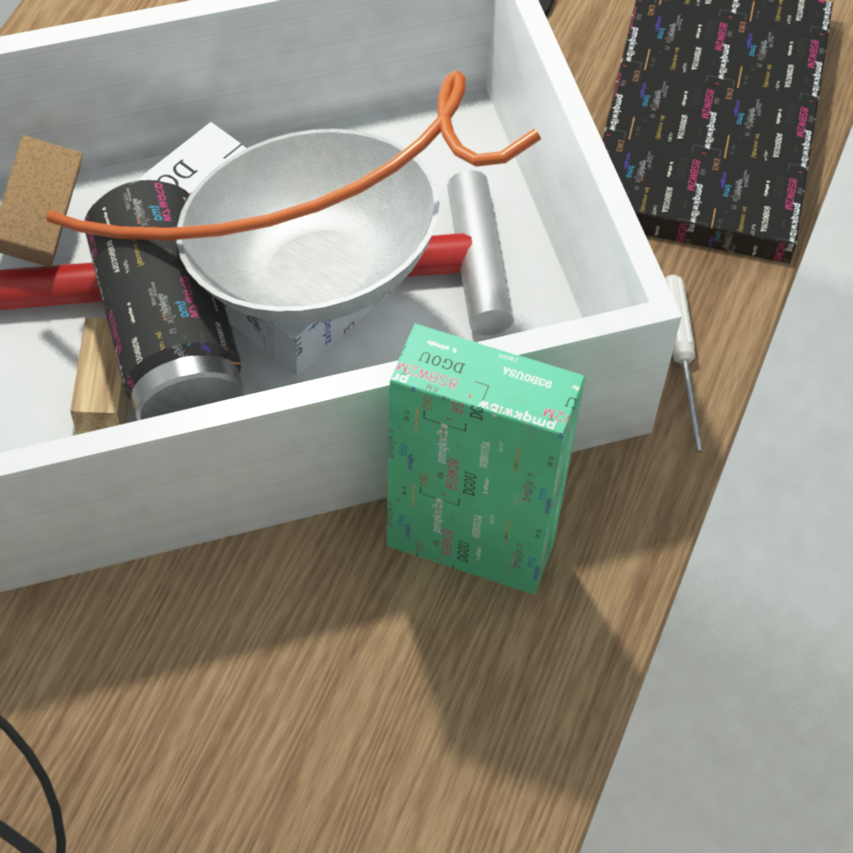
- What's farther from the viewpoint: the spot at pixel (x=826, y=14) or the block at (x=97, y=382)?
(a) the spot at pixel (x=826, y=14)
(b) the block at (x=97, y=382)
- a
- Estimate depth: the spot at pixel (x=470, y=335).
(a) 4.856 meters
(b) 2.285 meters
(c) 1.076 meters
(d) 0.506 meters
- c
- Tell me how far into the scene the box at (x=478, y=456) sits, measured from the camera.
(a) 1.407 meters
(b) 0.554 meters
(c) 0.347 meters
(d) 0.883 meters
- d
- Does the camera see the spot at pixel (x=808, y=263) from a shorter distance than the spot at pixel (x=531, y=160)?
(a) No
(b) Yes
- a
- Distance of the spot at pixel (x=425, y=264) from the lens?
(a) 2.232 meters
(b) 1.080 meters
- b
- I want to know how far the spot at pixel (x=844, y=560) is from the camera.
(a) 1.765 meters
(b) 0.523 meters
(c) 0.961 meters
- a
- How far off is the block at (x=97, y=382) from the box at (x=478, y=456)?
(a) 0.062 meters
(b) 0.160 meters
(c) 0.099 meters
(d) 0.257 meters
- d
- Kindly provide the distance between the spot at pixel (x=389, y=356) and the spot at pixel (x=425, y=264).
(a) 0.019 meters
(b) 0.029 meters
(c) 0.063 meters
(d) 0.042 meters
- c
